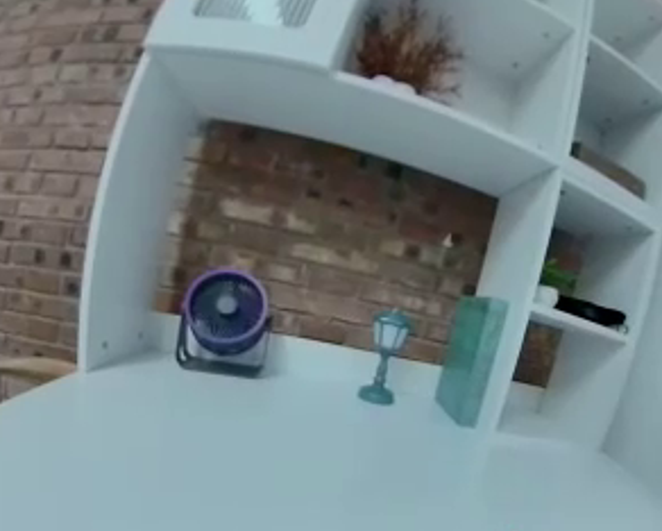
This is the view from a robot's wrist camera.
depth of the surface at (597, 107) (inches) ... 29
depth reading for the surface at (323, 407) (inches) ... 21
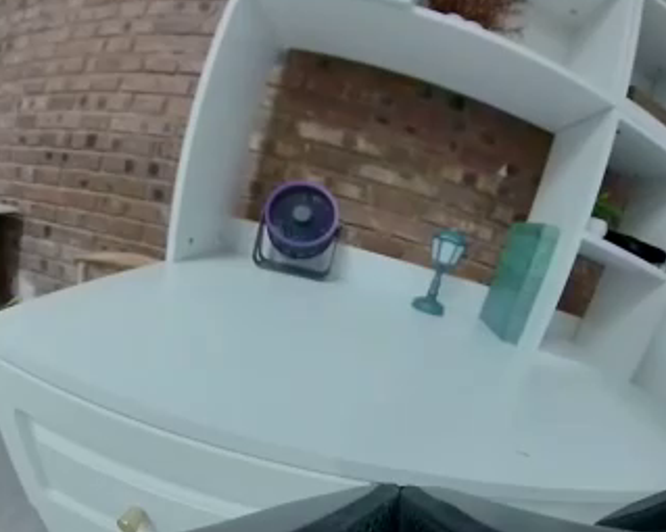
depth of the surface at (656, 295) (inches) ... 18
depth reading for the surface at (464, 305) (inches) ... 29
